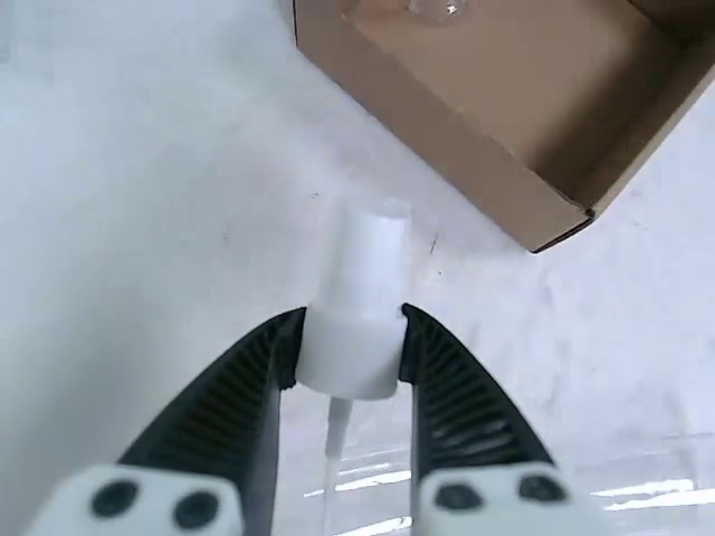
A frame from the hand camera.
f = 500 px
**Which one is more in the foreground, the cardboard box near (526,101) or the surface at (133,501)?**
The surface at (133,501).

**So how far is the surface at (398,324) from the surface at (617,343)?**
160 mm.

